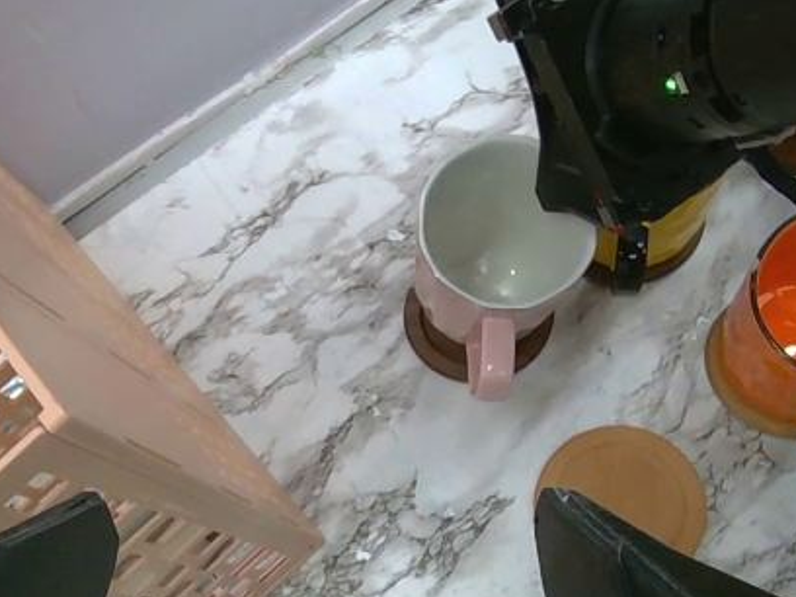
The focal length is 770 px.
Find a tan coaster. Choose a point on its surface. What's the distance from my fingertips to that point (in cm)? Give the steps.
Where the fingertips would meet: pixel (323, 507), depth ~ 14.9 cm
Tan coaster: pixel (623, 469), depth ~ 42.2 cm
Ahead = object depth - fingertip depth = 42.2 - 14.9 = 27.3 cm
Right of the fingertips ~ 15.2 cm
Down from the fingertips ~ 1.3 cm
Total distance = sqrt(ahead**2 + right**2 + down**2) = sqrt(27.3**2 + 15.2**2 + 1.3**2) = 31.3 cm
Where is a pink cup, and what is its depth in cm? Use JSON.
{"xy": [498, 260], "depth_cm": 39.1}
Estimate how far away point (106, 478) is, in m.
0.232
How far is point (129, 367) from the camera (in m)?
0.334
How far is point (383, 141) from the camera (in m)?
0.518
